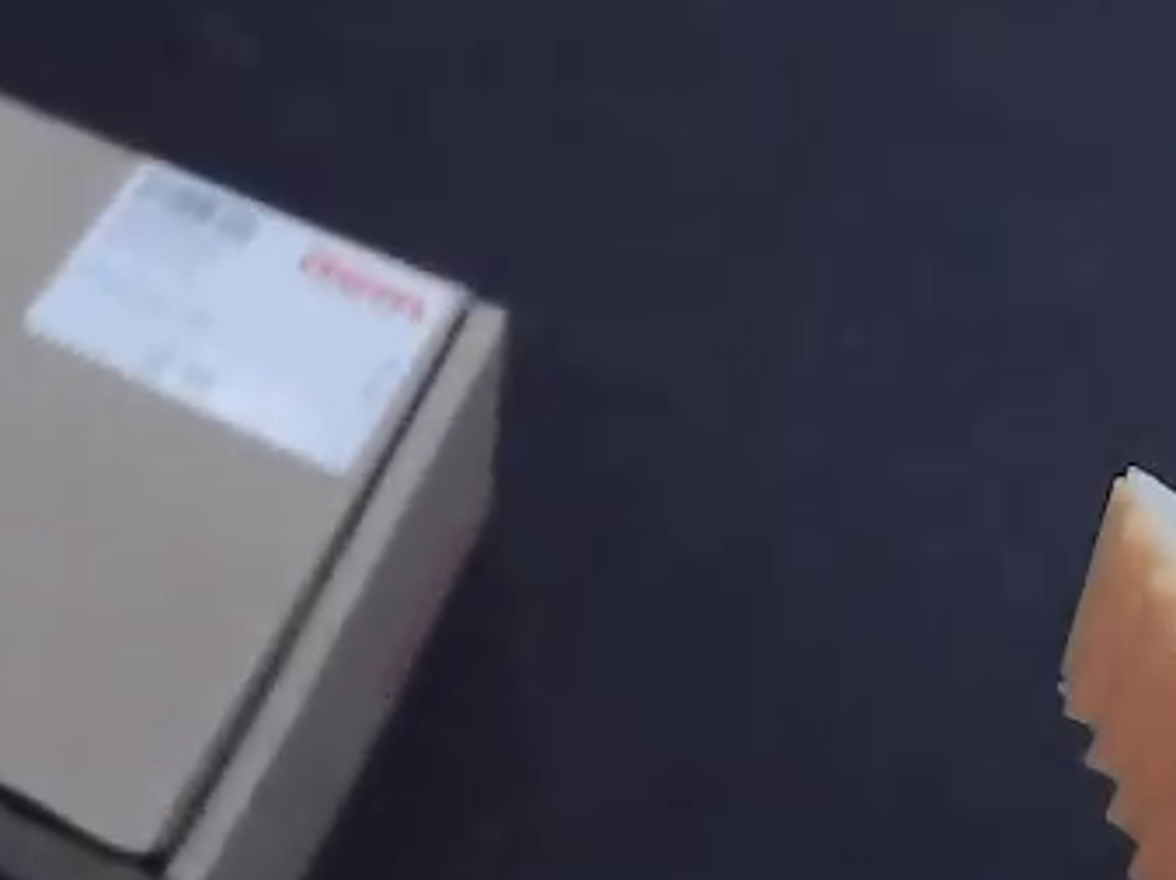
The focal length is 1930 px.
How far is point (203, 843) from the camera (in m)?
0.307
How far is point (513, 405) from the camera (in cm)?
45.4
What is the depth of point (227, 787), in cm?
31.4
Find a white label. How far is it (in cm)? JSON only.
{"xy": [252, 318], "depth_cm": 35.3}
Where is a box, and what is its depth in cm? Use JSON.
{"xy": [67, 467], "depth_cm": 33.6}
